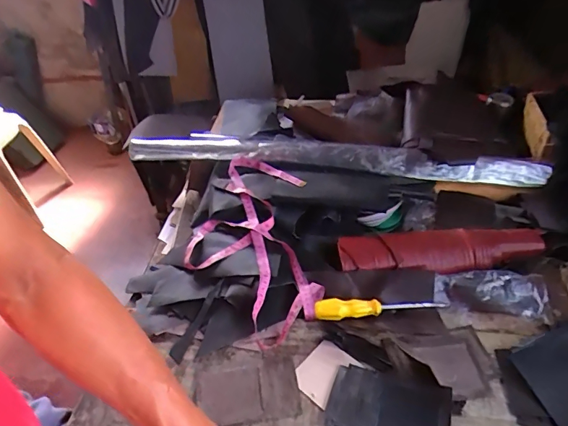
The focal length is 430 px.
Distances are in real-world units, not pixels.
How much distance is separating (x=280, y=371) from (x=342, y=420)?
0.321ft

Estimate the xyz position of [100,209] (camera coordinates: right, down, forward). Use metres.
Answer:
(-1.006, -0.018, 2.356)

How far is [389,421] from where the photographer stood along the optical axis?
49.7 cm

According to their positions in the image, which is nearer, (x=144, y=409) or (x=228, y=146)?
(x=144, y=409)

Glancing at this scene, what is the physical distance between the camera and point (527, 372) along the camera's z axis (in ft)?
1.711

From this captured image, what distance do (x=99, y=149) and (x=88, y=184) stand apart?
0.901 feet

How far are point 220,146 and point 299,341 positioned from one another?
1.487 ft

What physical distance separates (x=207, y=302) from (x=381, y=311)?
0.257m

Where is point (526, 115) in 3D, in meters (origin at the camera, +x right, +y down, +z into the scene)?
(0.526, -0.211, 0.931)

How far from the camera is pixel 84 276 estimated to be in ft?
1.258

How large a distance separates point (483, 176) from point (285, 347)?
50.5 centimetres

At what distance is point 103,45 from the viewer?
5.701ft

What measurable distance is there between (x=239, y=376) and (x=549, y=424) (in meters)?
0.369

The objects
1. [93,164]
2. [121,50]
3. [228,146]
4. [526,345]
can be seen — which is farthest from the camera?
[93,164]

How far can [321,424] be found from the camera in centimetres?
50.6

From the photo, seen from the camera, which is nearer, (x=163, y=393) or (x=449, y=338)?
(x=163, y=393)

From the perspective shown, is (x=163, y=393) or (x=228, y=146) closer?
(x=163, y=393)

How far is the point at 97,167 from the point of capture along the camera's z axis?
2.528m

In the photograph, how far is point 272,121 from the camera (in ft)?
3.309

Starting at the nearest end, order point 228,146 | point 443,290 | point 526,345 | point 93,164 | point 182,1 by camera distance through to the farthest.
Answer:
point 526,345 → point 443,290 → point 228,146 → point 182,1 → point 93,164

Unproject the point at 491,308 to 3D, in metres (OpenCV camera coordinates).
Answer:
(0.304, 0.140, 0.628)

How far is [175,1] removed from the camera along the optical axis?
1569 mm

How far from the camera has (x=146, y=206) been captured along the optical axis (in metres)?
2.224
